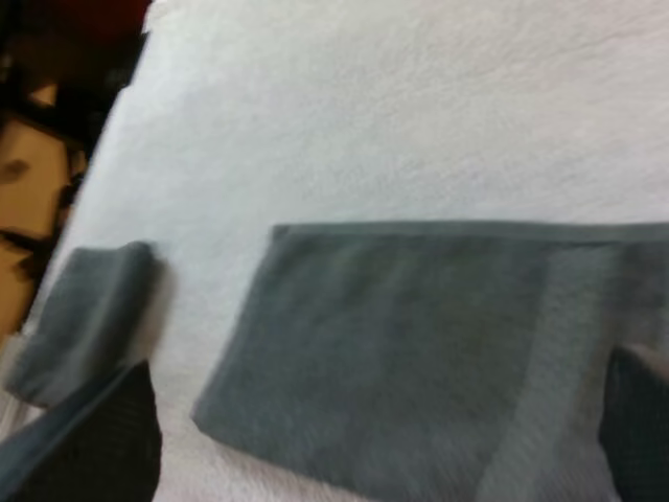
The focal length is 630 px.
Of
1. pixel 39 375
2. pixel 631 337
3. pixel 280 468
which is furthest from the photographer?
pixel 39 375

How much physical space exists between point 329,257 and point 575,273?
155 mm

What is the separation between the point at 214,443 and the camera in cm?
40.8

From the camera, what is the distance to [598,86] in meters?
0.313

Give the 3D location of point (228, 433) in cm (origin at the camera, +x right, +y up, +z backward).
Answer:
(-7.1, -10.8, -40.0)

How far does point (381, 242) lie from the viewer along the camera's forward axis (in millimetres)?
371

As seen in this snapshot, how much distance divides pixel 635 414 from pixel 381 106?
338mm

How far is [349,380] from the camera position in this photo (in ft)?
1.148

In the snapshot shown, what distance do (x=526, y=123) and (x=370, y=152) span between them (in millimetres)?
105

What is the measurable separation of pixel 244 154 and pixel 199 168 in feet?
0.186

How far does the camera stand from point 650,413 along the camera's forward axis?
92 millimetres

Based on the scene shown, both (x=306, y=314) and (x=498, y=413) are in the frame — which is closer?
(x=498, y=413)

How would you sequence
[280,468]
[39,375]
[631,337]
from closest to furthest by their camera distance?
[631,337]
[280,468]
[39,375]

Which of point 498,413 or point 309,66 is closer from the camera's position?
point 498,413

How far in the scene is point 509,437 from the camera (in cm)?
28.0

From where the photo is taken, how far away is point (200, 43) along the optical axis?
24.05 inches

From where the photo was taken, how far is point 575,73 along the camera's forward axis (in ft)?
1.064

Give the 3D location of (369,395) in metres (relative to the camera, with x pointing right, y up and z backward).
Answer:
(0.015, -0.071, -0.337)

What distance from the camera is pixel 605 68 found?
0.314 meters

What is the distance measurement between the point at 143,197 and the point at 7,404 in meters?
0.235

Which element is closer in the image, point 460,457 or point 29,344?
point 460,457

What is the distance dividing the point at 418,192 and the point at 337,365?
109mm

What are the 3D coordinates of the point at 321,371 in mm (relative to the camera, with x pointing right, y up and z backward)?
(-12, -64, -366)
